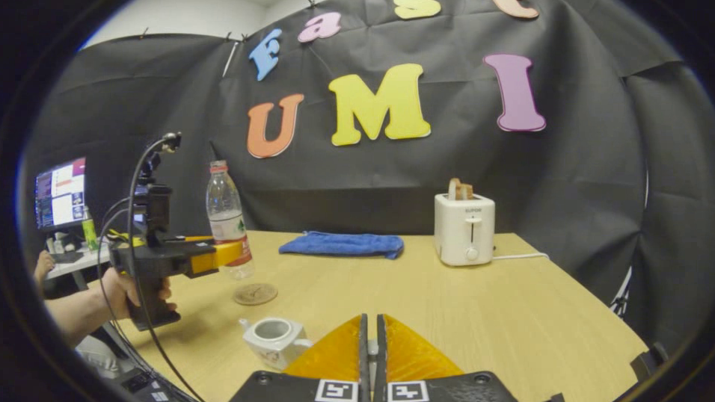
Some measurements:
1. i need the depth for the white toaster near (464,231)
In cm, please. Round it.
That's 47 centimetres.
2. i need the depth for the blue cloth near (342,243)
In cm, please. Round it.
That's 68 centimetres.
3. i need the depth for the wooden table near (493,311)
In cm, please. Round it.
That's 29 centimetres.
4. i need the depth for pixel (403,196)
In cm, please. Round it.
That's 74 centimetres.
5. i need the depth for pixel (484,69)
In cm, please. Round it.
That's 57 centimetres.
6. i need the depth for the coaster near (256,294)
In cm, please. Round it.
That's 40 centimetres.
